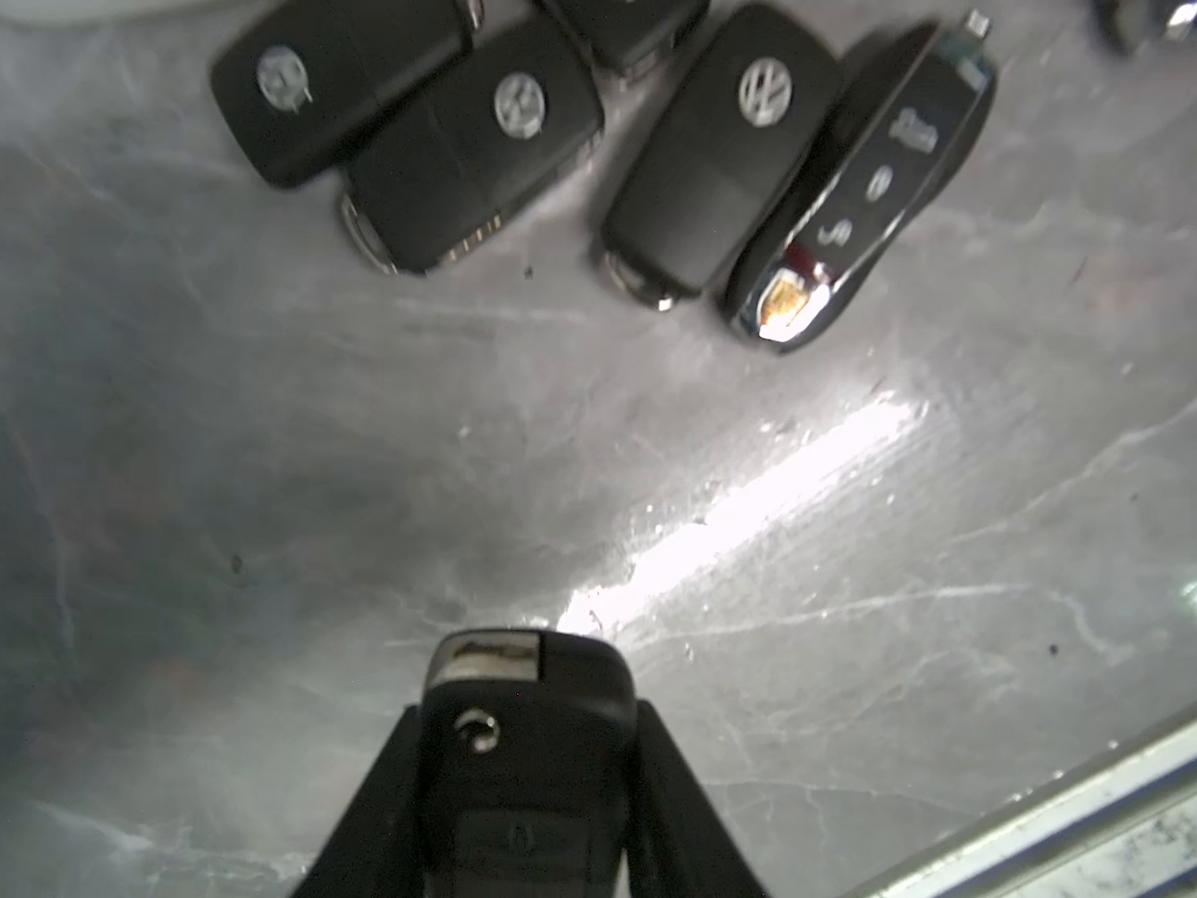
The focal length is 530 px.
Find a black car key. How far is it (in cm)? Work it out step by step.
Pixel: (499, 126)
Endpoints: (354, 238), (585, 66)
Apparent size = √((585 − 354)² + (238 − 66)²) = 288 px
True size ≈ 7.0 cm
Depth = focal length × true size / apparent size = 530 × 7.0 / 288 = 12.9 cm
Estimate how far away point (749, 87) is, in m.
0.120
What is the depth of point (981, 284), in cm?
13.9
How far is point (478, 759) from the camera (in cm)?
7.1
